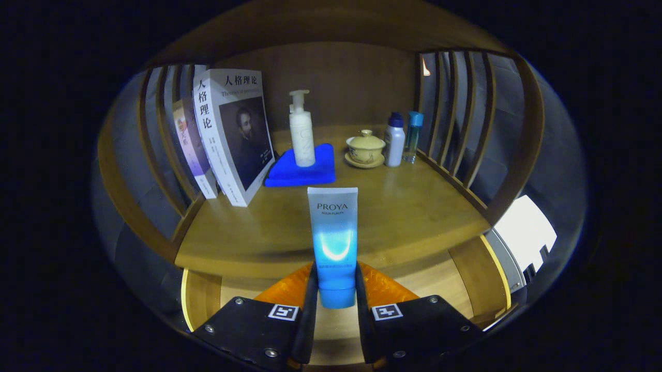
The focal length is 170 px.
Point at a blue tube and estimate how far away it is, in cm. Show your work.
Location: (333, 243)
Opposite edges: (313, 248), (357, 248)
Apparent span = 357 - 313 = 44 px
True span ~ 3.2 cm
Depth = focal length * true span / apparent span = 170 * 3.2 / 44 = 12.4 cm
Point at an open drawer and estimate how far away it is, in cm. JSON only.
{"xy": [449, 279], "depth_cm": 23.9}
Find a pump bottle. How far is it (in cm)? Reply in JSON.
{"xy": [302, 131], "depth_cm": 29.4}
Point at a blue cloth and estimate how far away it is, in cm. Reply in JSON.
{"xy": [305, 173], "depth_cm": 31.7}
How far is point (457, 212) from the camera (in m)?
0.240
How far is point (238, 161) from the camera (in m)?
0.233
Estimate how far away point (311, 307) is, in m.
0.072
